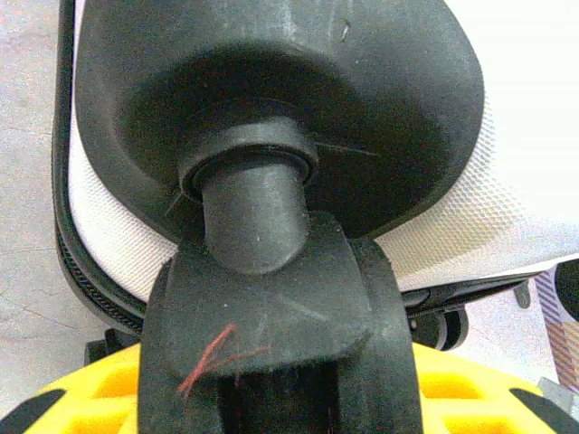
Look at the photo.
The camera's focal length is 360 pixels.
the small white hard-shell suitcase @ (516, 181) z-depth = 86 mm
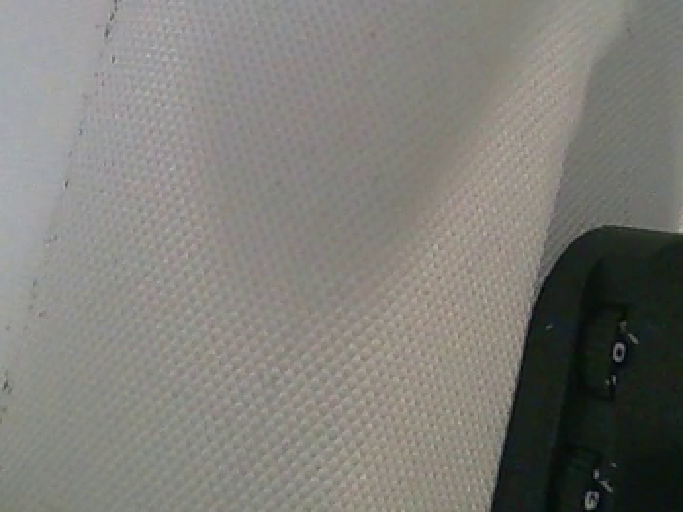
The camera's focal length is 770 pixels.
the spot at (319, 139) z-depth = 78 mm
